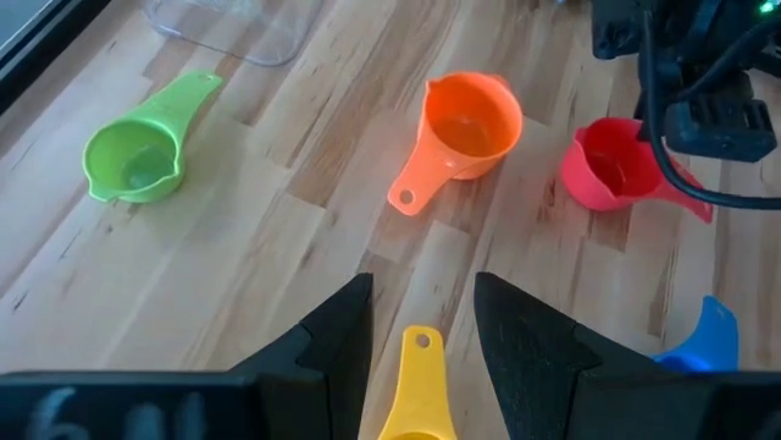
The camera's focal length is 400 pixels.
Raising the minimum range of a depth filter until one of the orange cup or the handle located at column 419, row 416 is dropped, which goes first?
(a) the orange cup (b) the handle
(b)
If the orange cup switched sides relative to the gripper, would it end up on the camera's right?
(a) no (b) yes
(a)
